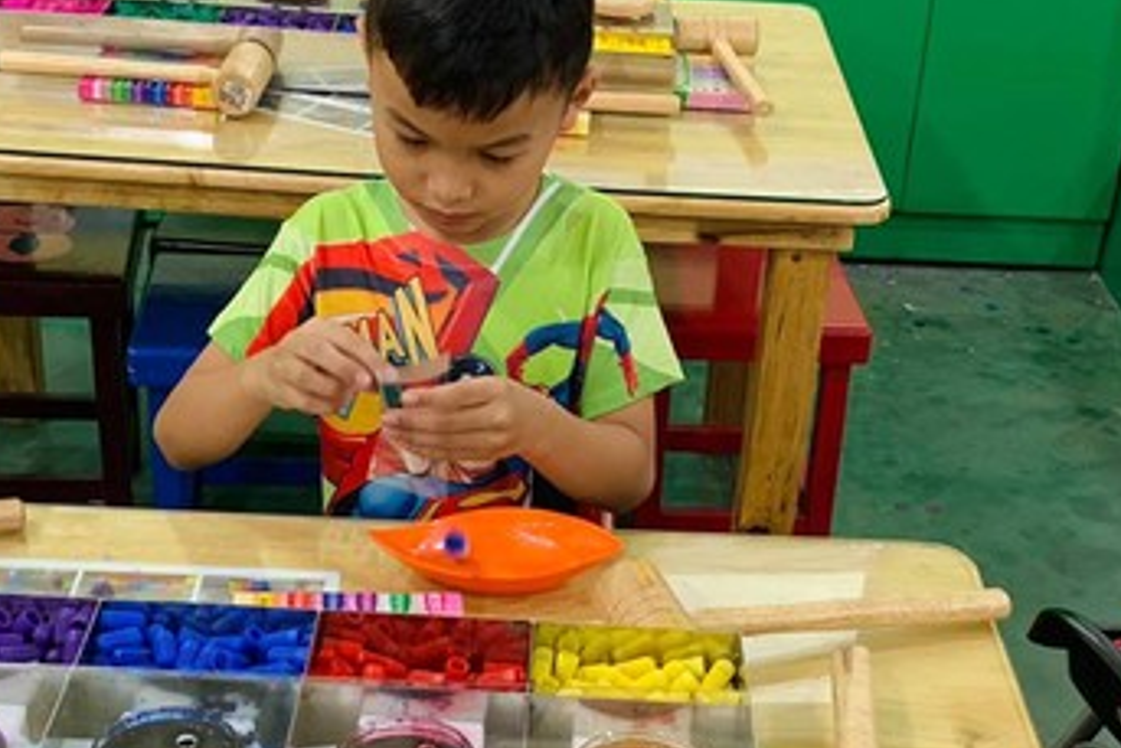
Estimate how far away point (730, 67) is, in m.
2.70
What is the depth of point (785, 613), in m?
1.40
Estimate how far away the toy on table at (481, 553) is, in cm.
144.0
